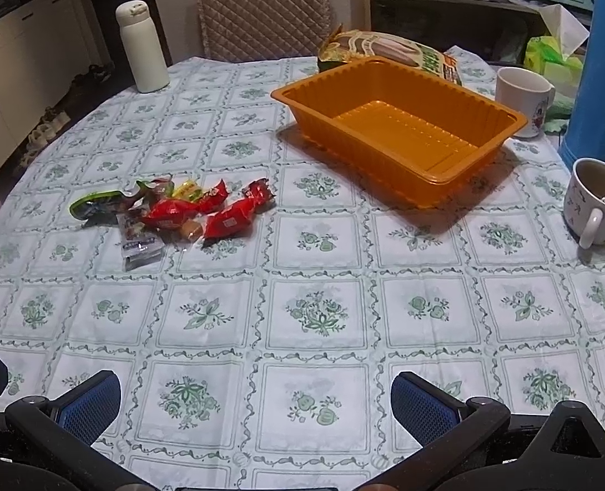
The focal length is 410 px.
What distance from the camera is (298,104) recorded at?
0.49 metres

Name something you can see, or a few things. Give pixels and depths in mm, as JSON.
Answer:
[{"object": "mug", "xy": [596, 203], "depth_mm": 349}]

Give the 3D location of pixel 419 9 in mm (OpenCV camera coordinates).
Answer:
(466, -896, 1356)

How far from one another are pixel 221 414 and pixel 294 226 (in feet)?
0.70

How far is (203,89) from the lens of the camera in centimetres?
71.0

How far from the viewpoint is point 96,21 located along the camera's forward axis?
2728 millimetres

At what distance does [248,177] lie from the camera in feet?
1.65

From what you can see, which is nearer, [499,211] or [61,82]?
[499,211]

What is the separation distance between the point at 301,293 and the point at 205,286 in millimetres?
94

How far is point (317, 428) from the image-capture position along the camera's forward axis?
0.29 metres

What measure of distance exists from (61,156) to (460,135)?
0.63 meters

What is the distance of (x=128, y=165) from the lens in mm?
557

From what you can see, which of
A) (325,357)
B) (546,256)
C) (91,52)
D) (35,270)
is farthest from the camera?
(91,52)

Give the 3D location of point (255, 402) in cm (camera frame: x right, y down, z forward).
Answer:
(-3.5, 12.2, 30.6)

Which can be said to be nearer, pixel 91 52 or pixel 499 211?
pixel 499 211

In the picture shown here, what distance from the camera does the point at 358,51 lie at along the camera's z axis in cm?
66.2

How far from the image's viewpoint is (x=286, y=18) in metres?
1.21

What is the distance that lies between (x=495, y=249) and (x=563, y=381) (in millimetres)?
155
